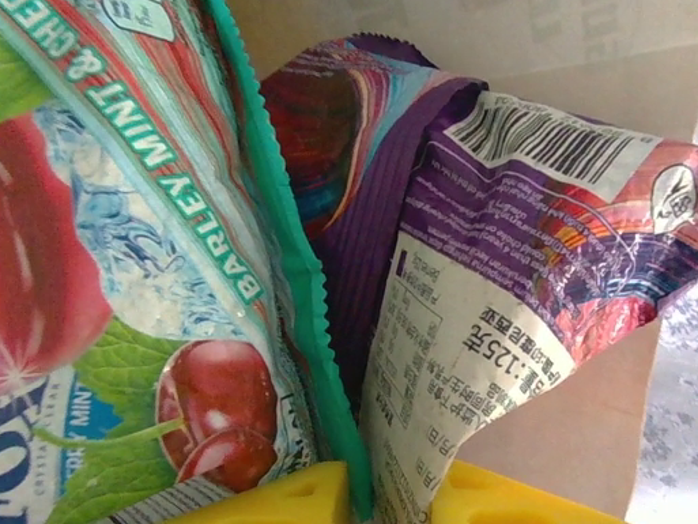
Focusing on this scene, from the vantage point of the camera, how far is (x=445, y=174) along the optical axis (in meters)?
0.09

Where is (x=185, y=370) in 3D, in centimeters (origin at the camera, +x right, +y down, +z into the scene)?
(-2.1, 1.4, 6.8)

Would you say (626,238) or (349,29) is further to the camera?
(349,29)

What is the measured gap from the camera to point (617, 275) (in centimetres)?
7.8

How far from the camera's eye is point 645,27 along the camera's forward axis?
0.342 ft

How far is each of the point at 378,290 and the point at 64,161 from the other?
2.03 inches

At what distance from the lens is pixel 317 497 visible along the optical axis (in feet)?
0.24

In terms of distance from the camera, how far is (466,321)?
7.7 centimetres

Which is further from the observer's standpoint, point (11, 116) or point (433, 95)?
point (433, 95)

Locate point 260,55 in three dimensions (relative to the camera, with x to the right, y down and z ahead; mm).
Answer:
(-27, -63, 166)

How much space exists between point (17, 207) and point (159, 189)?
0.055 ft

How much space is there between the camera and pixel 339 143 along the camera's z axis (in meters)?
0.11

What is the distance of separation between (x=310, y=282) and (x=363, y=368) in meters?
0.02

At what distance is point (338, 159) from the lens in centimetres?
10.6

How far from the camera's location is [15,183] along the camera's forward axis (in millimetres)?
68

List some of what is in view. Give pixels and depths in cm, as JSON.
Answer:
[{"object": "purple packet", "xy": [510, 320], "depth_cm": 7.4}, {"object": "teal-green packet", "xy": [102, 267], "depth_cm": 6.7}]

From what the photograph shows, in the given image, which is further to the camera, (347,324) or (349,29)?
(349,29)
